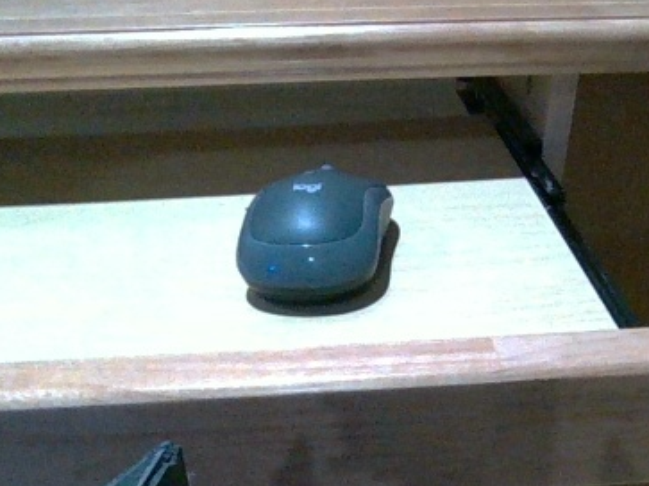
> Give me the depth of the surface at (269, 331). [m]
0.263m
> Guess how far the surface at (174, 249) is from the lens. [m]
0.331m
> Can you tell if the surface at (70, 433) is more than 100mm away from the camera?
yes
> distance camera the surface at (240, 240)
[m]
0.280m
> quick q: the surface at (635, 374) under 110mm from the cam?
no
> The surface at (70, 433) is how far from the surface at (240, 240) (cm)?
9.9cm
